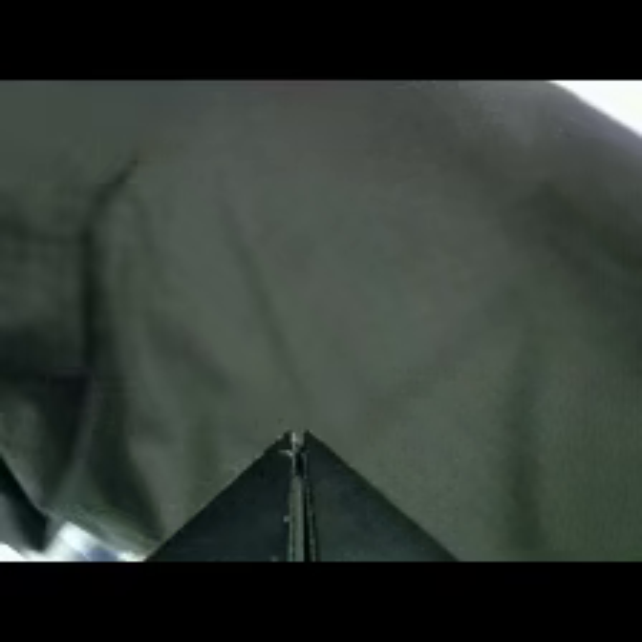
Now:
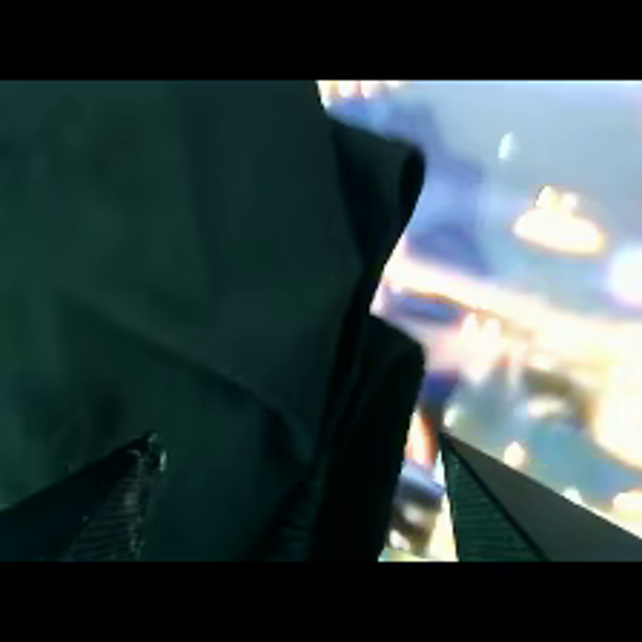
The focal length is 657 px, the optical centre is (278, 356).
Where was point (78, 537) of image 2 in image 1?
on the gripper
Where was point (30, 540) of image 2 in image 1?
on the gripper
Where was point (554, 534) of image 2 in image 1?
on the gripper
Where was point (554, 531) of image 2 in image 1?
on the gripper
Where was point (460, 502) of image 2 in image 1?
on the gripper
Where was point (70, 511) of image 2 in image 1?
on the gripper
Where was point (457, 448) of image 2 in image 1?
on the gripper
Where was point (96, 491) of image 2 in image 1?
on the gripper
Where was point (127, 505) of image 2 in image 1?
on the gripper
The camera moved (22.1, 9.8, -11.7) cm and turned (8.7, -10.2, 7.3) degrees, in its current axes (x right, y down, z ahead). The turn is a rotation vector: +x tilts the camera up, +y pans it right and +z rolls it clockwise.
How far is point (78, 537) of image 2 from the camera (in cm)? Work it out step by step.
Same point in image 1: it moves with the camera, so can't triangulate
Estimated depth ≈ 11.8 cm
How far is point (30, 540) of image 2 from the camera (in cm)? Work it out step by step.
Same point in image 1: it moves with the camera, so can't triangulate
Estimated depth ≈ 10.7 cm
